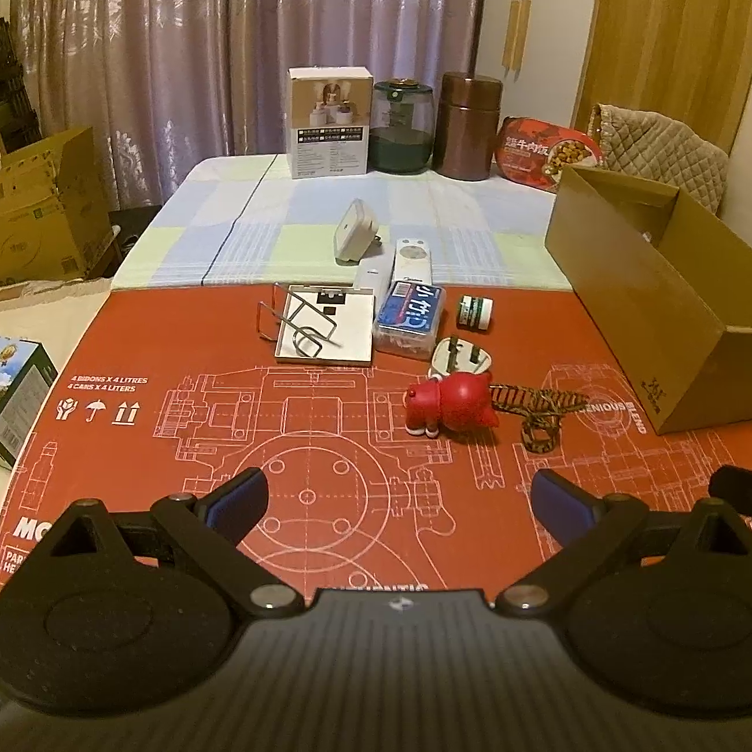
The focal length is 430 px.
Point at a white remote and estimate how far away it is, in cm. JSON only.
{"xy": [412, 257], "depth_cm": 49.9}
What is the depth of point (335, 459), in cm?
31.6
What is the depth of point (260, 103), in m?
1.304
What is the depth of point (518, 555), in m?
0.271
